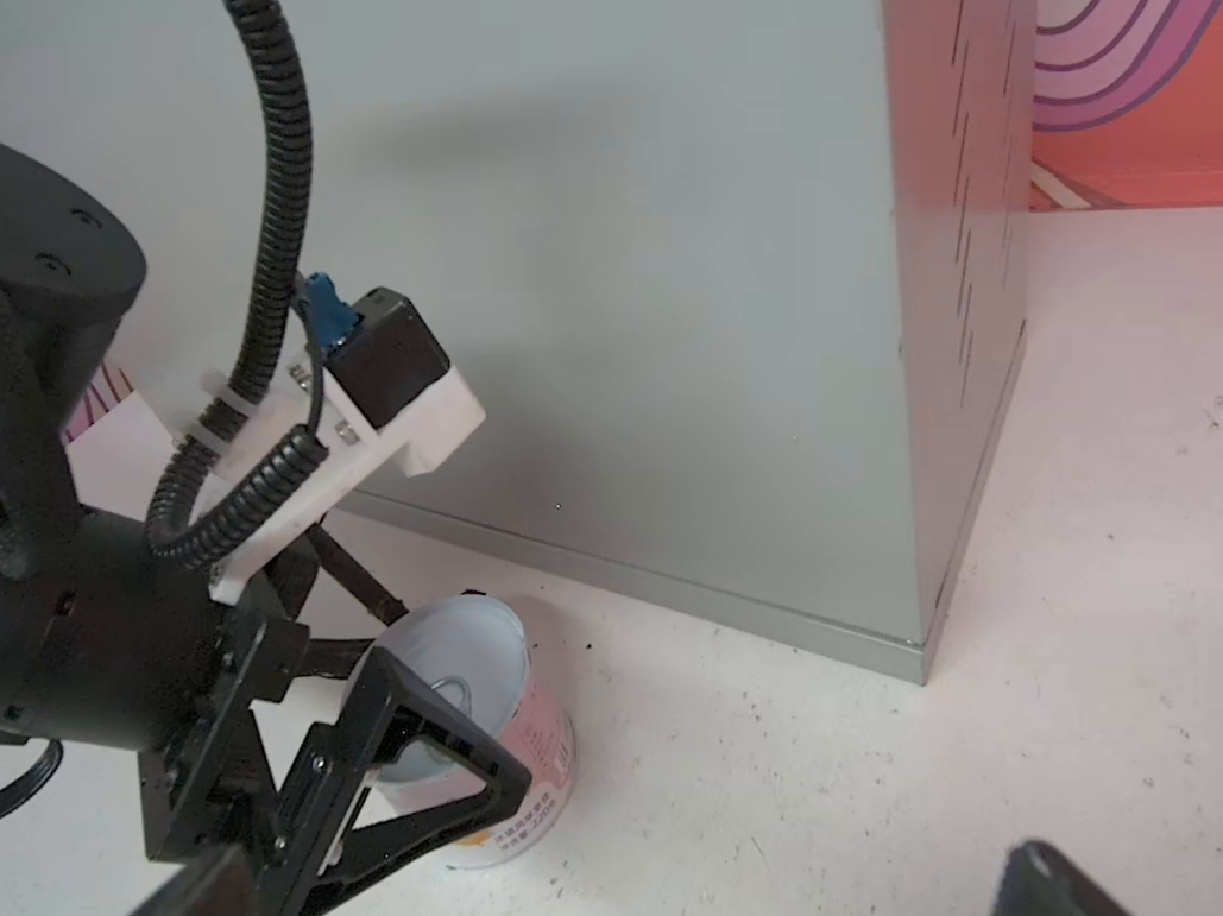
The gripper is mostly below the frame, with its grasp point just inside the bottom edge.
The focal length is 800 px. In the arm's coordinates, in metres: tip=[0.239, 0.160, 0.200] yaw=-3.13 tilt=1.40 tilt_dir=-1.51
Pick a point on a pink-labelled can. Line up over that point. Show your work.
Pink-labelled can: at (547, 740)
Going straight down, the gripper lands: below the image
Error right in the image ≈ -0.068 m
Error up in the image ≈ 0.131 m
Image right, in the arm's axes = (cos(yaw), sin(yaw)) = (cos(-3.13), sin(-3.13)) = (-1.000, -0.012)
Image up, in the arm's axes = (-sin(yaw), cos(yaw)) = (0.012, -1.000)
Move = error right × image right + error up × image up = -0.068 × (-1.000, -0.012) + 0.131 × (0.012, -1.000) = (0.070, -0.130) m
Target = tip + move = (0.239, 0.160) + (0.070, -0.130) = (0.309, 0.030) m
Distance to move = √(0.070² + (-0.130)²) = 0.148 m
Lined up before the move (within 0.02 m)? 0.148 ≥ 0.02, so no
